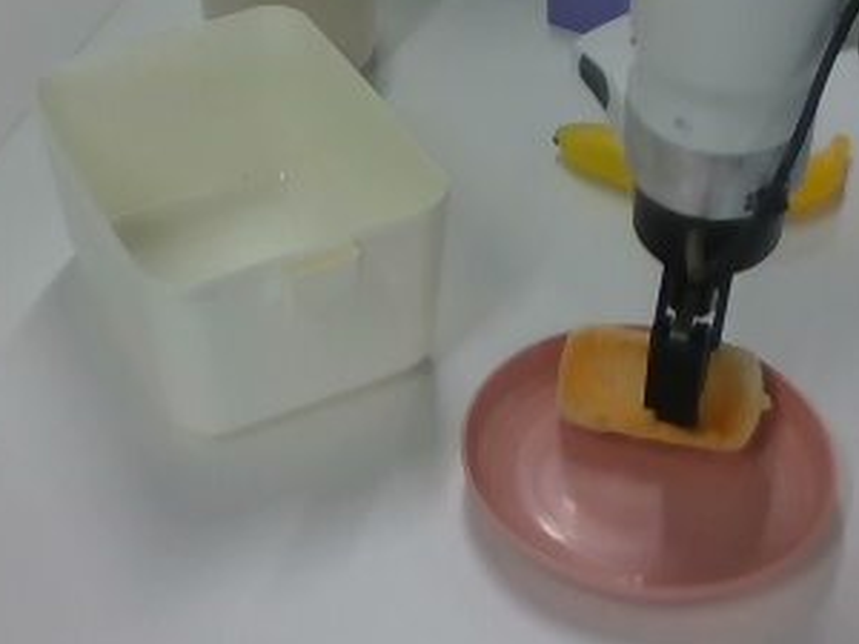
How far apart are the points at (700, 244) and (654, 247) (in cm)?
2.9
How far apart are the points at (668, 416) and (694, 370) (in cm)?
7.4
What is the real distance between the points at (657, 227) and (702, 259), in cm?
2.7
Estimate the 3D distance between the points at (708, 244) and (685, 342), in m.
0.05
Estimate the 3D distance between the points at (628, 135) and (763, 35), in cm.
11.7
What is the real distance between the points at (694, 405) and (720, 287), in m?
0.06
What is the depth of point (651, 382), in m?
0.89
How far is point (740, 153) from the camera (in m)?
0.78
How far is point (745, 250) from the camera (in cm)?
84.9
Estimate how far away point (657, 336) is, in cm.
86.3
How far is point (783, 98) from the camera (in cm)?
76.5
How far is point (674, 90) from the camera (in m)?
0.77
